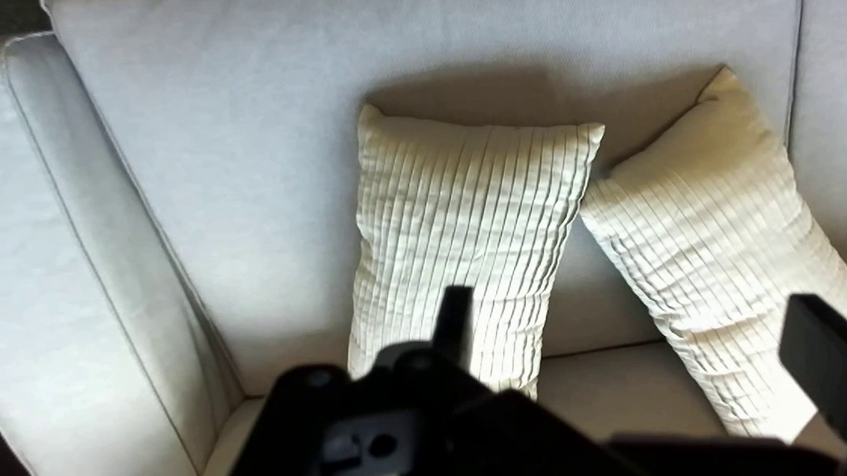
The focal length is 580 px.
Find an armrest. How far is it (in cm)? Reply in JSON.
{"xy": [121, 395], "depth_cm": 74.3}
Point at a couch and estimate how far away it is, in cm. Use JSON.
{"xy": [191, 87], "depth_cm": 69.2}
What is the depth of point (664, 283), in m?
0.687
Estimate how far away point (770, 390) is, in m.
0.699
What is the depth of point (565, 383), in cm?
86.5
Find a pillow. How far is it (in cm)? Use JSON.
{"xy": [706, 231], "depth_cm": 65.7}
